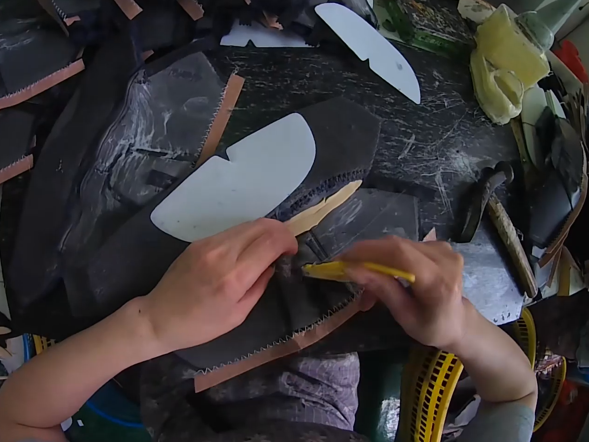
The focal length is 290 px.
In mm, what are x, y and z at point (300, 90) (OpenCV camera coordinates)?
(11, -143, 292)

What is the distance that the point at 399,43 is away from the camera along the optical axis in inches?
13.24

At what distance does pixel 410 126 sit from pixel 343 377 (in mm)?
379

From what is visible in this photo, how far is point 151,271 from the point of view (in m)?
0.202

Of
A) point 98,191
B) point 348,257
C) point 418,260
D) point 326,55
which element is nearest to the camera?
point 418,260

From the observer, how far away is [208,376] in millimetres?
226

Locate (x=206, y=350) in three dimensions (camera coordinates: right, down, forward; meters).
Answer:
(-0.077, 0.117, 0.230)

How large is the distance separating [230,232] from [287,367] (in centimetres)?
26.7

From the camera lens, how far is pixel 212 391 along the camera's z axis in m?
0.330

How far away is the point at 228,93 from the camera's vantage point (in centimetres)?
27.2

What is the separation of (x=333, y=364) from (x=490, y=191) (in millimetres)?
330

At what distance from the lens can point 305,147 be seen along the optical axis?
266 millimetres

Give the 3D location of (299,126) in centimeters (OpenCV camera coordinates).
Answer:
(0.7, -9.2, 27.0)

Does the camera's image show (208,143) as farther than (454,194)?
No

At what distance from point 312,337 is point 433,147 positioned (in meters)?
0.261

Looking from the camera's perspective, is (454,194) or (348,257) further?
(454,194)

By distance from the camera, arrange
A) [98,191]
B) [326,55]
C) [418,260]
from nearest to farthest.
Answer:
[418,260], [98,191], [326,55]

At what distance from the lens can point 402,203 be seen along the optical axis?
28.3 centimetres

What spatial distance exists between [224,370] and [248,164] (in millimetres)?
193

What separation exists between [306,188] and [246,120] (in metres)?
0.094

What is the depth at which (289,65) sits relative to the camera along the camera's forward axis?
0.962 feet

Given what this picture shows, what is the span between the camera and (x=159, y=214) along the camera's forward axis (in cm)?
22.3

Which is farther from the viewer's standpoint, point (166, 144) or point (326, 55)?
point (326, 55)
